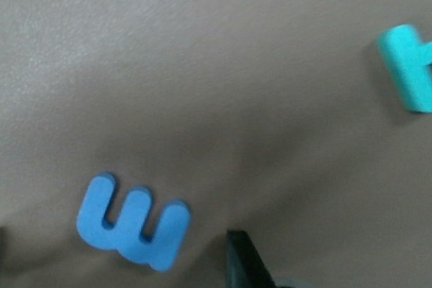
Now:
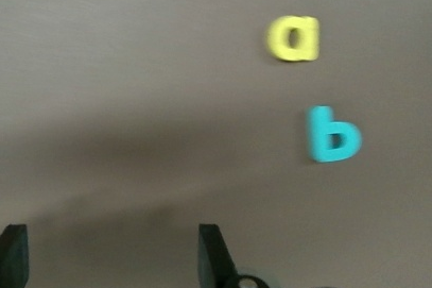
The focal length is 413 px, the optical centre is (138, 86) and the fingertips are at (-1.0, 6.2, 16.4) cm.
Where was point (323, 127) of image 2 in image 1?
[413, 57]
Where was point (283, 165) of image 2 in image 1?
[369, 129]
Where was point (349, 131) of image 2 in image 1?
out of view
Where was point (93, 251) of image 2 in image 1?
out of view
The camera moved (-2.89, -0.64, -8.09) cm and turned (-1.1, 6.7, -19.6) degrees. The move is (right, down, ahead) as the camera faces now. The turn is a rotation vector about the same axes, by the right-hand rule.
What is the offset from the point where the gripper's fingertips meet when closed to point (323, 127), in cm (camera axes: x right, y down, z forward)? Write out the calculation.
In image 1: (413, 57)
Lens distortion: small
With the camera's turn undone = (413, 57) rotated by (1.1, -6.7, 19.6) degrees = (344, 131)
Shift in x = 344 - 323 = 21 px
Pixels from centre = 344 - 138 = 206 px
Depth = (focal length * move right - pixels from centre * move ahead) / shift = (413 * (-2.89) - 206 * (-8.09)) / 21 = (-1193.57 - (-1666.54)) / 21 = 472.97 / 21 = 22.5 cm
Right of the camera = (x - centre x) * depth / focal length = (323 - 138) * 22.5 / 413 = 10.1 cm
Down from the camera = (y - centre y) * depth / focal length = (127 - 86) * 22.5 / 413 = 2.2 cm
From the fingertips = (right, down, depth) - fingertips = (10.1, 2.2, 22.5) - (-1.0, 6.2, 16.4) = (11.1, -4.0, 6.1) cm
Is that point where the fingertips would close? no
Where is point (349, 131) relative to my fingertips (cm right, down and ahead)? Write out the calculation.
In image 1: out of view, so can't triangulate
Depth ≈ 23.1 cm
Right of the camera = (x - centre x) * depth / focal length = (349 - 138) * 23.1 / 413 = 11.8 cm
Down from the camera = (y - centre y) * depth / focal length = (131 - 86) * 23.1 / 413 = 2.5 cm
From the fingertips = (right, down, depth) - fingertips = (11.8, 2.5, 23.1) - (-1.0, 6.2, 16.4) = (12.8, -3.7, 6.7) cm
Is that point where the fingertips would close? no
